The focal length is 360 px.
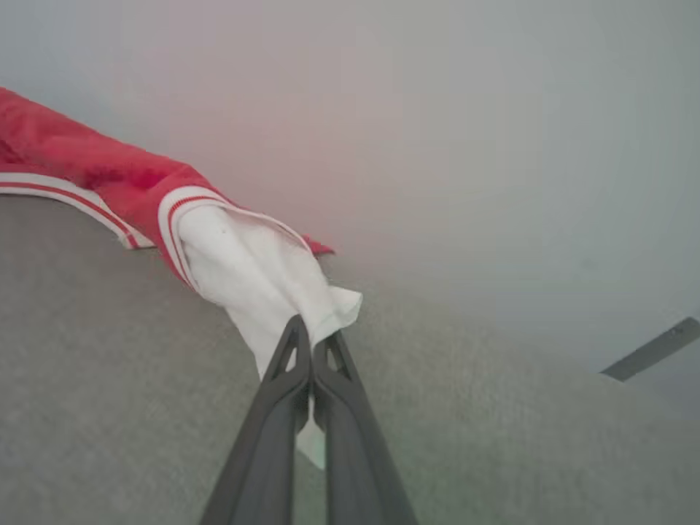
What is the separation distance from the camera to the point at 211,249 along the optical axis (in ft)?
0.407

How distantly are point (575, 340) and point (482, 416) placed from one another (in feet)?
0.760

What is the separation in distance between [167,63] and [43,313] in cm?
25.2

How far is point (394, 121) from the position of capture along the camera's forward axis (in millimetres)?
295

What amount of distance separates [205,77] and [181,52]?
2.9 centimetres

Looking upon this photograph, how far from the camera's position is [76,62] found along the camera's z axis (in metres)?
0.343

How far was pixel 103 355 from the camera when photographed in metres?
0.177

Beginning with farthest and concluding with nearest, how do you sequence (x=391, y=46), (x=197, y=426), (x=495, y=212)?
(x=495, y=212), (x=391, y=46), (x=197, y=426)

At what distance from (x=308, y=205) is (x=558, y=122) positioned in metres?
0.223

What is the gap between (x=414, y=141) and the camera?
301mm

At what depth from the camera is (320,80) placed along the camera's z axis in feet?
0.949

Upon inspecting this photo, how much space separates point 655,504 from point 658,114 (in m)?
0.227

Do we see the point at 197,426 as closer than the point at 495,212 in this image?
Yes

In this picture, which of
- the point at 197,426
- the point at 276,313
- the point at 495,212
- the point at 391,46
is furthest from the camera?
the point at 495,212

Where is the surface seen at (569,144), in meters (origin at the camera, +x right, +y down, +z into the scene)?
(0.153, -0.083, 0.269)

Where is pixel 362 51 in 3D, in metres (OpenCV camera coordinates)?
(0.009, -0.155, 0.266)

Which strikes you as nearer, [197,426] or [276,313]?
[276,313]

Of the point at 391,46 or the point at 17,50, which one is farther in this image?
the point at 17,50

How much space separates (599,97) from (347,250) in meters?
0.245

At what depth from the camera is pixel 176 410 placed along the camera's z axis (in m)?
0.168

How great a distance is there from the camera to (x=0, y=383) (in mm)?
154

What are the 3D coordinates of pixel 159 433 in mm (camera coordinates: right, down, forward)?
(-88, 80, 159)

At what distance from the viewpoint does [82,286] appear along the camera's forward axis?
0.204 meters
